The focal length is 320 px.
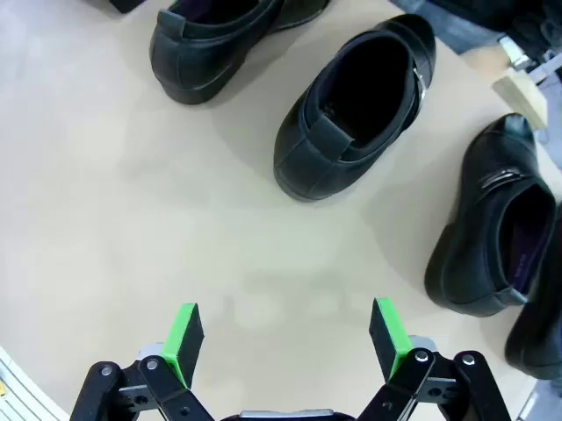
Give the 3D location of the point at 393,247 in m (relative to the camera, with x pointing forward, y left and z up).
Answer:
(0.279, -0.104, -0.028)

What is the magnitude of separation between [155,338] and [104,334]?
0.048 m

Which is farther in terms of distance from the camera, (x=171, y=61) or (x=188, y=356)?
(x=171, y=61)

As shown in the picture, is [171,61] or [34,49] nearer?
[171,61]

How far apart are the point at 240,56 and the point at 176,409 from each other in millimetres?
251

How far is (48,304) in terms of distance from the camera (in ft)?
0.735

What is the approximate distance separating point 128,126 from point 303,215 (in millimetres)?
178

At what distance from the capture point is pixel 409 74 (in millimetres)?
204

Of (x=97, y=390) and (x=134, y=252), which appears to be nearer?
(x=97, y=390)

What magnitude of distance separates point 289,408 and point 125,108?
31.0 cm

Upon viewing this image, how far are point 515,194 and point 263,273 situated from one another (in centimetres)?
22.4

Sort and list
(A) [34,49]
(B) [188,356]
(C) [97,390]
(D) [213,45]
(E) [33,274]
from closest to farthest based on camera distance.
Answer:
1. (C) [97,390]
2. (B) [188,356]
3. (D) [213,45]
4. (E) [33,274]
5. (A) [34,49]

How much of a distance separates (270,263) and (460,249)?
164 mm

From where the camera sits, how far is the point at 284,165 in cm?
22.2

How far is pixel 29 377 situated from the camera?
0.679 feet

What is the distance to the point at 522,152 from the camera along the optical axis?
10.46 inches

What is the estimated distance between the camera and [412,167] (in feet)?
0.965

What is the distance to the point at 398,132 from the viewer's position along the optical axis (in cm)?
22.3

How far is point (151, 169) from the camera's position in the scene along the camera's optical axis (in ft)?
0.843

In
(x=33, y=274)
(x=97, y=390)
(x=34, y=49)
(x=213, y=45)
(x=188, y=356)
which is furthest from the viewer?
(x=34, y=49)

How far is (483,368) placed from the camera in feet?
0.259

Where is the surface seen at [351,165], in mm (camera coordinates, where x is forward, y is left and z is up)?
(204, -47, 34)

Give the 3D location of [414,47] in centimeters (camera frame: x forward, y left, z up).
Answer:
(26.2, -13.1, 16.6)
